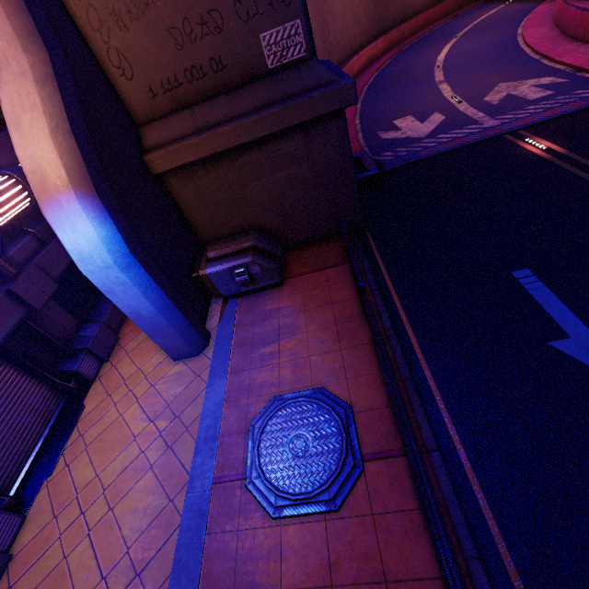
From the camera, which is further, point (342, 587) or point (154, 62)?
point (154, 62)

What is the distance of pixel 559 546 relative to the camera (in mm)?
3654

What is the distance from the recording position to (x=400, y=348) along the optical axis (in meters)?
6.18

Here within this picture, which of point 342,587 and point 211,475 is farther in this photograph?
point 211,475

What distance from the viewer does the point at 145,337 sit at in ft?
28.4

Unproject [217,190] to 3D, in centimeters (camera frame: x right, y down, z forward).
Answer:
(-213, -290, 816)

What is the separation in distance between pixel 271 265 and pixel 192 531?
5.63 meters

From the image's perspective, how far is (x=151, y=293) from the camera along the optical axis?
20.1ft

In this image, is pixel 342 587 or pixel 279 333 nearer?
pixel 342 587

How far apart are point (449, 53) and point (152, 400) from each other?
29.2 meters

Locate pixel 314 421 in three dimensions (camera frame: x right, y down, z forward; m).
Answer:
(0.36, 2.30, 5.34)

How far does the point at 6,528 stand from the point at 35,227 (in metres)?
6.63

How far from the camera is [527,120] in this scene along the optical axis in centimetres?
1121

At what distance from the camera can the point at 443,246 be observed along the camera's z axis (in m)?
7.93

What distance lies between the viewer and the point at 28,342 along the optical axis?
713 centimetres

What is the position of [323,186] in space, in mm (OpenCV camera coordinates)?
(810, -3021, 8227)

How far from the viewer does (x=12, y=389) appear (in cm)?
661

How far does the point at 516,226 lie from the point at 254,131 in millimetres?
7055

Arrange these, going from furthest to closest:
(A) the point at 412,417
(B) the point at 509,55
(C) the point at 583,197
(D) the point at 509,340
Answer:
(B) the point at 509,55 → (C) the point at 583,197 → (D) the point at 509,340 → (A) the point at 412,417

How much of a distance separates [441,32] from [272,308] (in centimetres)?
3561

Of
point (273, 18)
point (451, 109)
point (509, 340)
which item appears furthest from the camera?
point (451, 109)

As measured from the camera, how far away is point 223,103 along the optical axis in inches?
276

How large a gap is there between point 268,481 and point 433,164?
1167 cm
